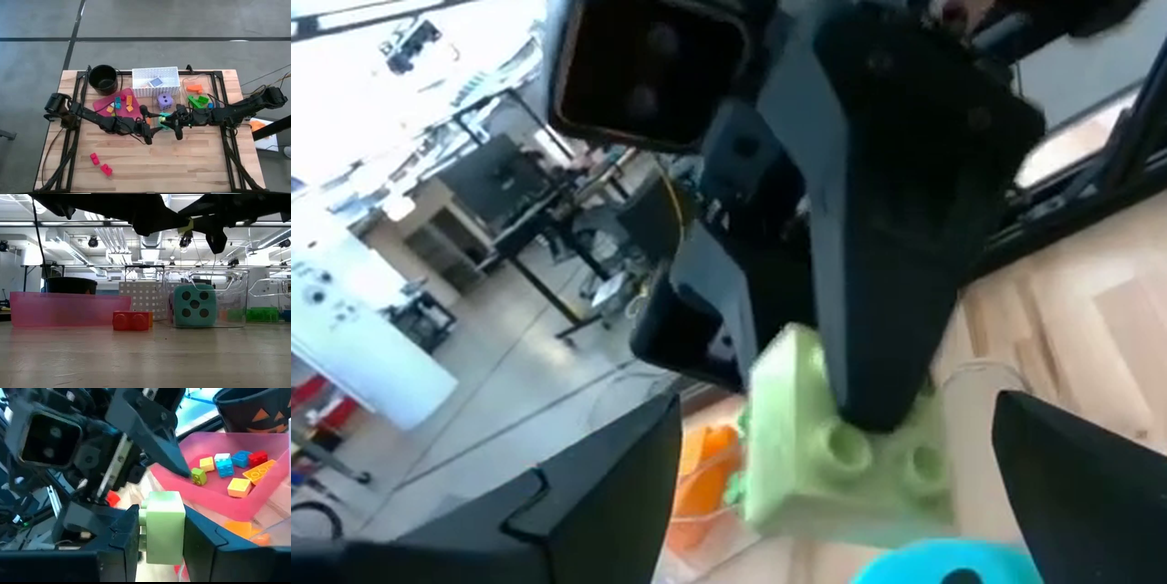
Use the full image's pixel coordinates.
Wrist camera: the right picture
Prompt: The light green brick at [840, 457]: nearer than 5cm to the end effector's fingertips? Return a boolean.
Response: True

